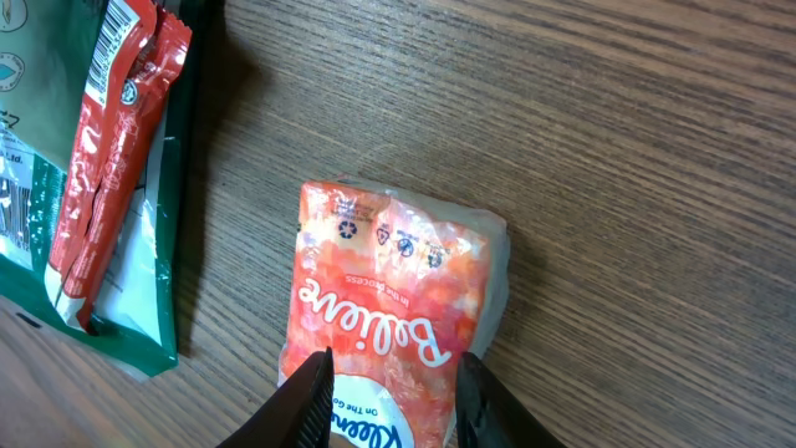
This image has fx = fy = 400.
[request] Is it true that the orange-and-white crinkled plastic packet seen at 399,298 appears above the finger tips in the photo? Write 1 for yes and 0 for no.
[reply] 1
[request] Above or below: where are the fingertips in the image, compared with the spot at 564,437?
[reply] above
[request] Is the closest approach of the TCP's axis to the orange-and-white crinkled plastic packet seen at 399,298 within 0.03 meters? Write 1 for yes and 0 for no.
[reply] 1
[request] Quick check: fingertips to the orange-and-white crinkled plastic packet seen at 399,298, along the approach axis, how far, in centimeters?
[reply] 1.2 centimeters
